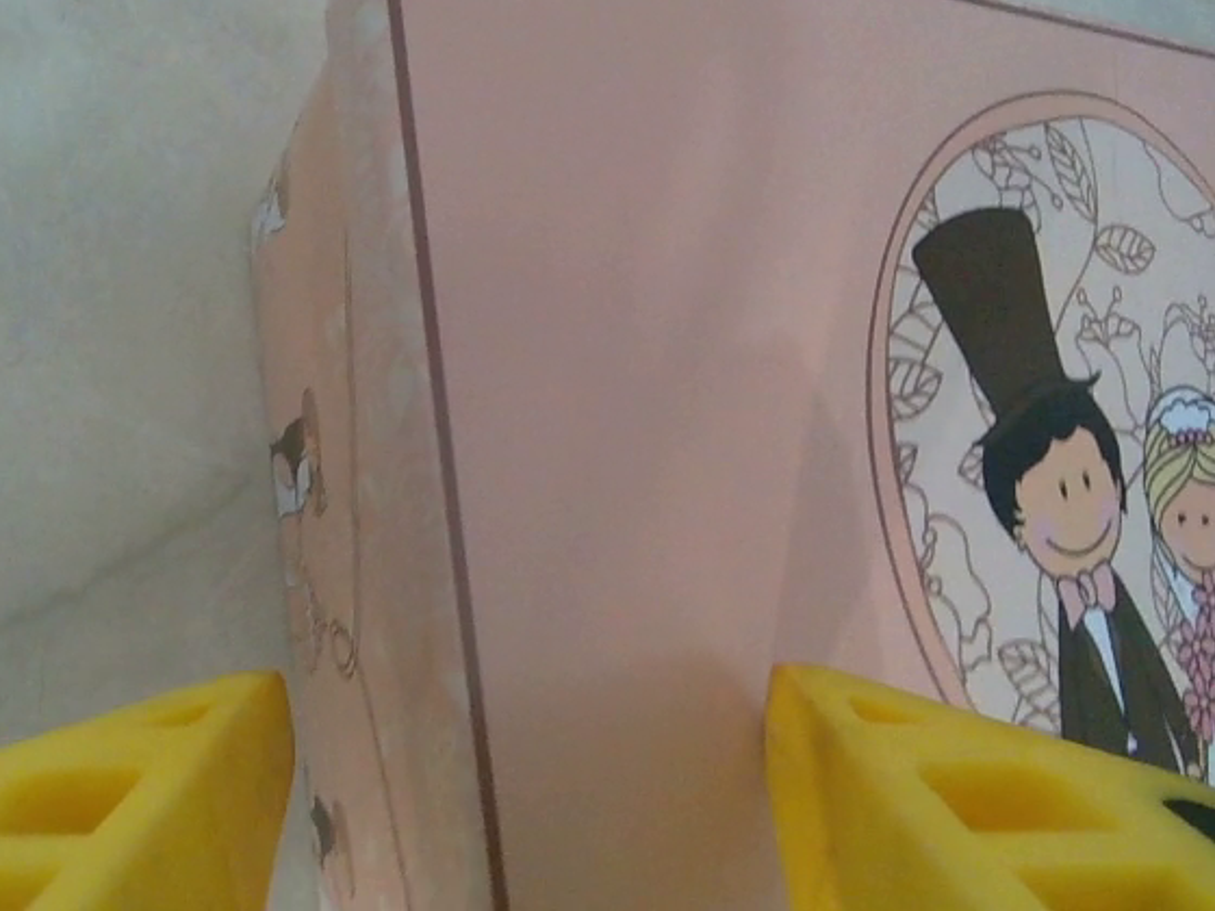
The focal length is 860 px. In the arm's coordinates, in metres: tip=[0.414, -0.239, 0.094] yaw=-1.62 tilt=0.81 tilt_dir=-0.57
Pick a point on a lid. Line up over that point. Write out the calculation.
Lid: pixel (660, 371)
Going straight down, the gripper lands at: (524, 717)
Offset right in the picture ~ 0.017 m
Offset up in the picture ~ 0.040 m
Picture right, in the arm's axes = (cos(yaw), sin(yaw)) = (cos(-1.62), sin(-1.62)) = (-0.049, -0.999)
Picture up, in the arm's axes = (-sin(yaw), cos(yaw)) = (0.999, -0.049)
Move = offset right * picture right + offset up * picture up = 0.017 * (-0.049, -0.999) + 0.040 * (0.999, -0.049) = (0.039, -0.019) m
Target = tip + move = (0.414, -0.239) + (0.039, -0.019) = (0.453, -0.258) m
Distance to move = sqrt(0.039**2 + (-0.019)**2) = 0.043 m
Lined up to begin with (within 0.02 m)? 0.043 >= 0.02, so no
